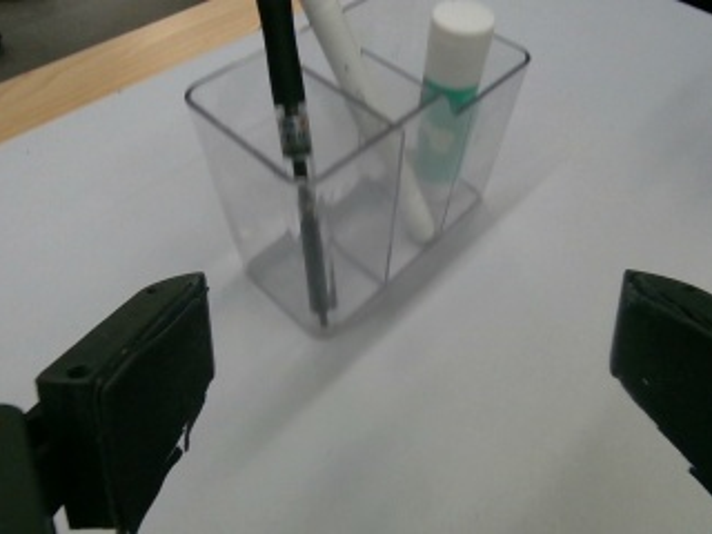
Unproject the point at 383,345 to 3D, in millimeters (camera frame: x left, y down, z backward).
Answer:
(-13, 36, -218)

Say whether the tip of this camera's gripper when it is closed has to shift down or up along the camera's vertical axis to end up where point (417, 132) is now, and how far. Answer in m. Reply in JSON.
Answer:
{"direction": "up", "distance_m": 0.053}

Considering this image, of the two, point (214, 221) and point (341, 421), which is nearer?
point (341, 421)

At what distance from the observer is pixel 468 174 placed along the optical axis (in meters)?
0.23

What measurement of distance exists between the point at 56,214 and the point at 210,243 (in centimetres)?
8.7

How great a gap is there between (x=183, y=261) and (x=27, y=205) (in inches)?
3.86

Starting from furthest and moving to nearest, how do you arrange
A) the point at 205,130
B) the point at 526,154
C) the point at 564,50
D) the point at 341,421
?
1. the point at 564,50
2. the point at 526,154
3. the point at 341,421
4. the point at 205,130

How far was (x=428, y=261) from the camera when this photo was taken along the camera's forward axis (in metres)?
0.24

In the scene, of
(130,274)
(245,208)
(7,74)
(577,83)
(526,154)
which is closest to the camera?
(245,208)

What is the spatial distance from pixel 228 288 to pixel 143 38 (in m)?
0.27

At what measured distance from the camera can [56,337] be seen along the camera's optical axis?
0.22 meters

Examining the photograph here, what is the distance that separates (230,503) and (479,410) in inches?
4.15

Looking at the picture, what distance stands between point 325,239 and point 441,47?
96 mm

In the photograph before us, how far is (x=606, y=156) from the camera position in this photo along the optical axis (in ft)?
0.95

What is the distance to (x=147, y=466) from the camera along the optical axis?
7.1 cm

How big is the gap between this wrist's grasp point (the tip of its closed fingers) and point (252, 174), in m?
0.07

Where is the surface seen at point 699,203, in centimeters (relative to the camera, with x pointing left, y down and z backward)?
(-19.4, -3.6, -26.8)

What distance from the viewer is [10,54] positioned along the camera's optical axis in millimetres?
1363

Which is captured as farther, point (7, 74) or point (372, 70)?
point (7, 74)

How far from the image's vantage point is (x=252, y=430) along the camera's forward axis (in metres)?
0.20

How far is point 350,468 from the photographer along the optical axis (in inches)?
7.42

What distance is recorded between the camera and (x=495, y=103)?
197 millimetres

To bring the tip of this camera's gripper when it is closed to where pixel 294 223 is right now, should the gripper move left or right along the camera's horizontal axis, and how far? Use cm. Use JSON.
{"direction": "left", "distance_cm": 3.0}

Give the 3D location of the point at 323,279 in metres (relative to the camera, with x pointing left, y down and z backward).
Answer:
(0.012, 0.005, -0.184)

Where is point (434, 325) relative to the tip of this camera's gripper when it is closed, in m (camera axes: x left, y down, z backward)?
(-0.026, 0.020, -0.111)

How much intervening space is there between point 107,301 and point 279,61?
0.14 metres

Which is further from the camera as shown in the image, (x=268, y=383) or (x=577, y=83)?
(x=577, y=83)
